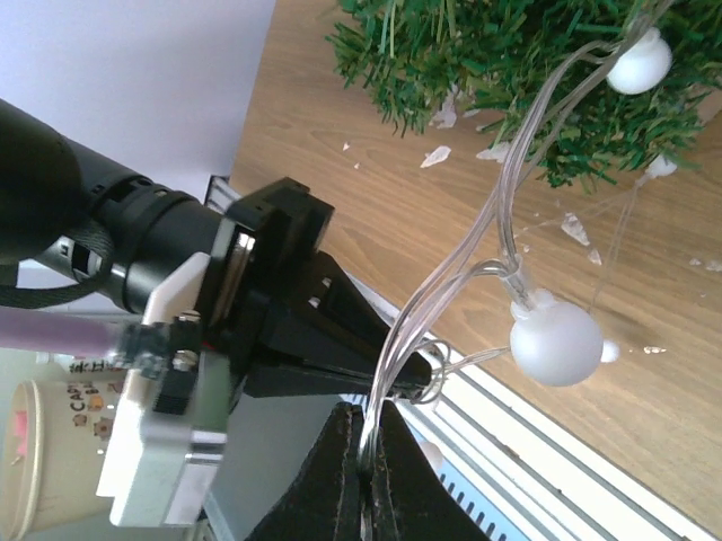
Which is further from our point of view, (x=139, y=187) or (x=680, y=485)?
(x=680, y=485)

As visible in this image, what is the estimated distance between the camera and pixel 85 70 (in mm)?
629

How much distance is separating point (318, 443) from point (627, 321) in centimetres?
29.0

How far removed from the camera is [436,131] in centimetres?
42.9

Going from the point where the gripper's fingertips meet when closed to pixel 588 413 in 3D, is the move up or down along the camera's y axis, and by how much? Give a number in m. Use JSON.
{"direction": "down", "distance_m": 0.067}

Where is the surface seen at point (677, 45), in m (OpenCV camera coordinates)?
(0.096, -0.070, 0.134)

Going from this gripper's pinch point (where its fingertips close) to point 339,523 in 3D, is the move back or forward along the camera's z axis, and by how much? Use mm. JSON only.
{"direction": "back", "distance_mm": 42}

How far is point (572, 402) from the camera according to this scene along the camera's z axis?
31.7cm

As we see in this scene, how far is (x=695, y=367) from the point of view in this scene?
265 millimetres

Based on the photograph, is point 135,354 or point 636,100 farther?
point 636,100

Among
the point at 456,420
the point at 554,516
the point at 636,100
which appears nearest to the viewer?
the point at 636,100

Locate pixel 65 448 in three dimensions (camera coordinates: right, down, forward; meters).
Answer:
(-0.437, 0.259, 0.642)

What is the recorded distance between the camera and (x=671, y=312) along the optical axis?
10.87 inches

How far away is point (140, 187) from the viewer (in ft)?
0.617

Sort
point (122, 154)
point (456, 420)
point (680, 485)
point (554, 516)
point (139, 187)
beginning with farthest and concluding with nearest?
1. point (122, 154)
2. point (456, 420)
3. point (554, 516)
4. point (680, 485)
5. point (139, 187)

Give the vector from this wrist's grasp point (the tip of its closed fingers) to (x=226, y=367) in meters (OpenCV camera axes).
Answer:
(-0.044, -0.003, 0.044)

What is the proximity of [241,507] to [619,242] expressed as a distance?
628 millimetres

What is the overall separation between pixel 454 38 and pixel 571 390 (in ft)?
0.857

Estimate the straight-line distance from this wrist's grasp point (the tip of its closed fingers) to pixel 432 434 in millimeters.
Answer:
340

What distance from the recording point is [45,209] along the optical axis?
0.486 feet

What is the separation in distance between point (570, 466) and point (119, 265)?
0.319 meters

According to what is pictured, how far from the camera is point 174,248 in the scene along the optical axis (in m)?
0.177

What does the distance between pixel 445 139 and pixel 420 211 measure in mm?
72

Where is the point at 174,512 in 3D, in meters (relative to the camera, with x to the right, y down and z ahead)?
(-0.054, 0.069, 0.126)

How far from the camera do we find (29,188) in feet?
0.455

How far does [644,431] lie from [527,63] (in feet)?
0.833

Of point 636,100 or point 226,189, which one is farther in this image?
point 226,189
